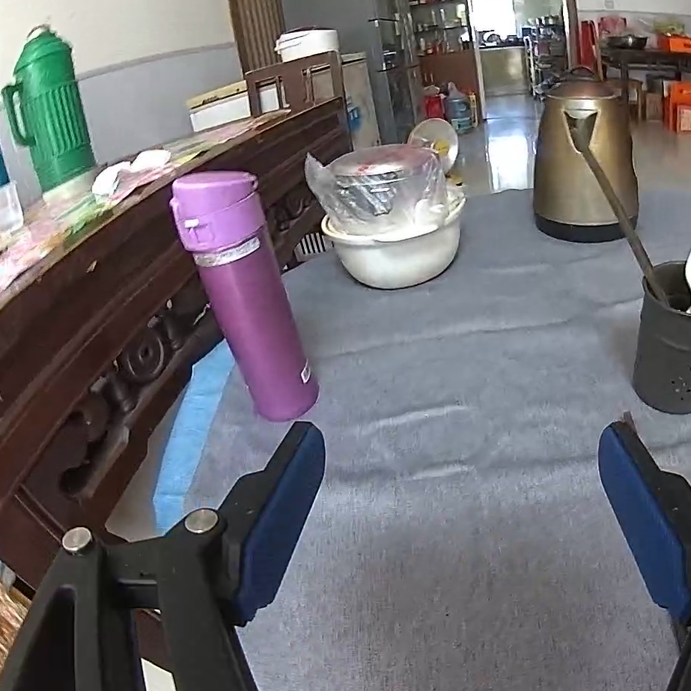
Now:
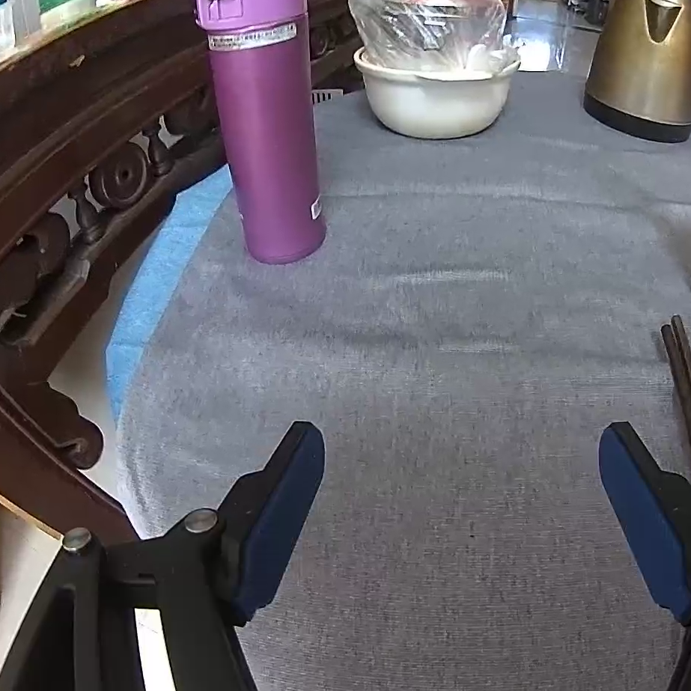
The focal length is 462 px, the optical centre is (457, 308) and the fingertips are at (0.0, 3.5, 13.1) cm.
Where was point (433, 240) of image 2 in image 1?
[405, 385]
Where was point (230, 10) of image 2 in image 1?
[205, 235]
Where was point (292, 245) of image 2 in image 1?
[292, 405]
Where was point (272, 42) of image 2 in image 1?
[242, 255]
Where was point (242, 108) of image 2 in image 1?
[230, 309]
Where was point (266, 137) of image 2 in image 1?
[253, 327]
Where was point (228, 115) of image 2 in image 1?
[221, 314]
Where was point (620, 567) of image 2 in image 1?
[571, 623]
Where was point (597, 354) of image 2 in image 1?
[542, 460]
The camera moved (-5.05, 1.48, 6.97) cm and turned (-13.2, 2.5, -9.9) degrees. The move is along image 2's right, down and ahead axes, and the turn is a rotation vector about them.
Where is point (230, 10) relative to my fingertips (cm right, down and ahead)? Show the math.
In image 1: (205, 235)
Lens distortion: too large to triangulate
Depth by eye ≈ 18.6 cm
Right of the camera ≈ -12.1 cm
Down from the camera ≈ -16.0 cm
From the fingertips = (right, down, depth) − fingertips = (-12.1, -16.0, 18.6) − (0.0, 3.5, 13.1) = (-12.1, -19.5, 5.5) cm
Is that point where the fingertips would close? no
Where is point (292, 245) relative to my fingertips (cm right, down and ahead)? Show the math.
In image 1: (292, 405)
Lens distortion: too large to triangulate
Depth by eye ≈ 31.4 cm
Right of the camera ≈ -11.9 cm
Down from the camera ≈ -4.5 cm
From the fingertips = (right, down, depth) − fingertips = (-11.9, -4.5, 31.4) − (0.0, 3.5, 13.1) = (-11.9, -8.0, 18.3) cm
Is that point where the fingertips would close? no
